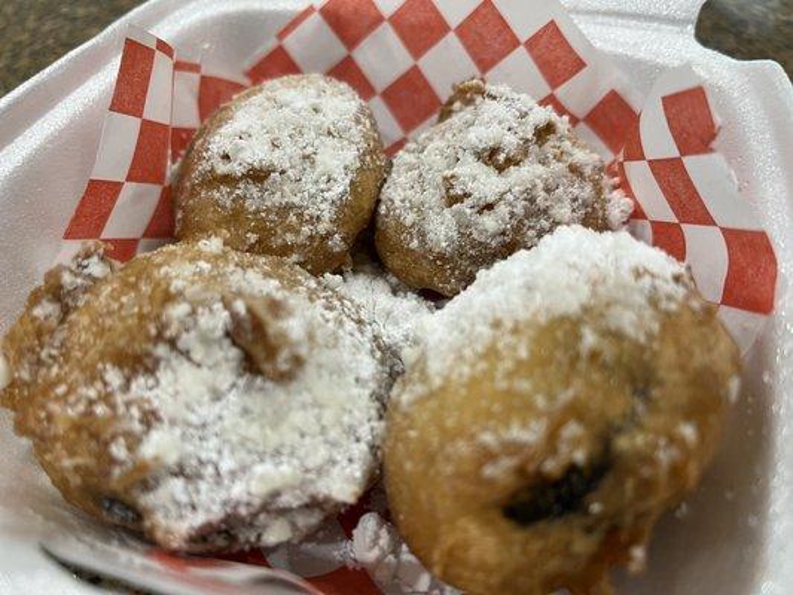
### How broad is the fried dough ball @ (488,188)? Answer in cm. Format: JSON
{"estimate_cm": 5.3}

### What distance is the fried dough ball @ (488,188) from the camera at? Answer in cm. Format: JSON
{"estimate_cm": 29.8}

